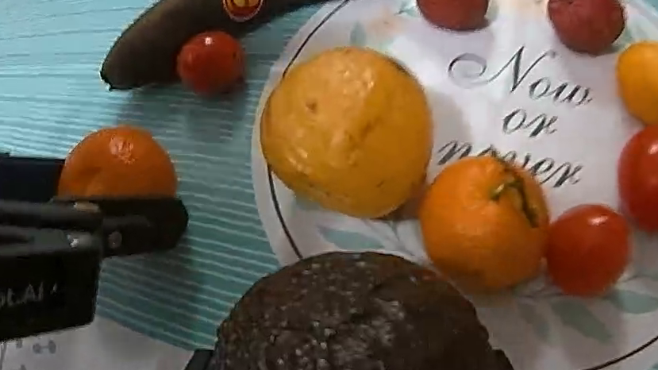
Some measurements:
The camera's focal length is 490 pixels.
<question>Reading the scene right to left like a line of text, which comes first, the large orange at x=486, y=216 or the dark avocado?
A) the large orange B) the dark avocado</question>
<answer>A) the large orange</answer>
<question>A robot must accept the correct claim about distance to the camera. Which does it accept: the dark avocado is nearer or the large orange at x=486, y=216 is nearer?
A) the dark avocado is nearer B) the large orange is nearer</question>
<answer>A) the dark avocado is nearer</answer>
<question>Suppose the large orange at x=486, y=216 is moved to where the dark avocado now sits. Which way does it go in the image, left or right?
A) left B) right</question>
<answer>A) left</answer>
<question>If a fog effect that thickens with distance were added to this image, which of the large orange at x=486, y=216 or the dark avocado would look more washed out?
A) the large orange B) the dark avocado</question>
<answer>A) the large orange</answer>
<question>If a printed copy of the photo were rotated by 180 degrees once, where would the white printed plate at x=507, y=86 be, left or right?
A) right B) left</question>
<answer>B) left</answer>
